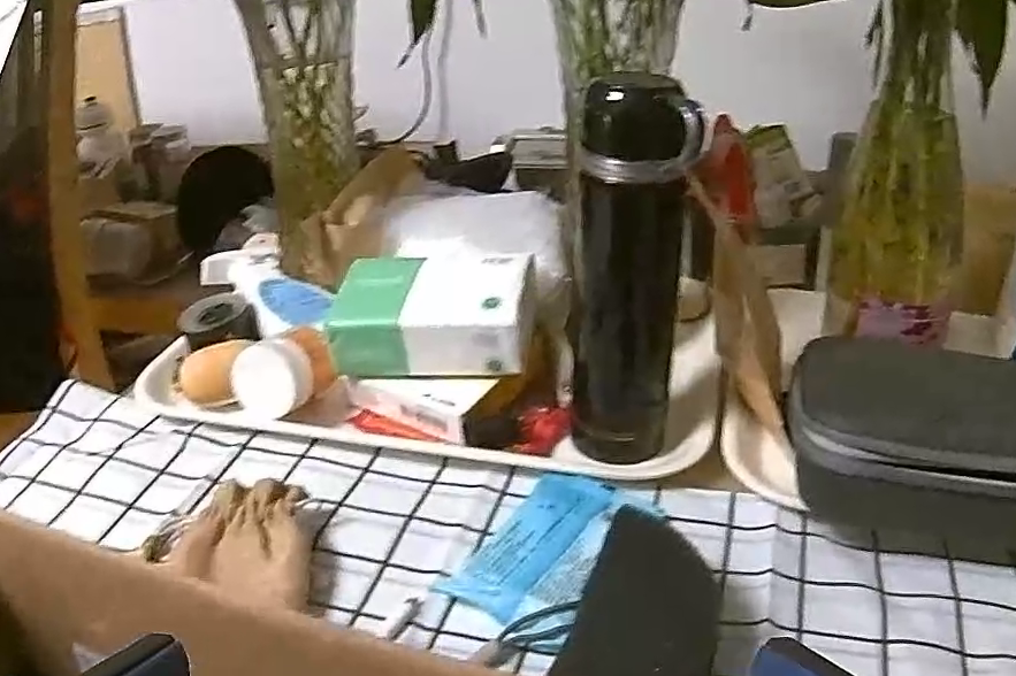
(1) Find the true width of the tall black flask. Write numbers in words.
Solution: sixty-two millimetres
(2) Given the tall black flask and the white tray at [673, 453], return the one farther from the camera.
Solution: the white tray
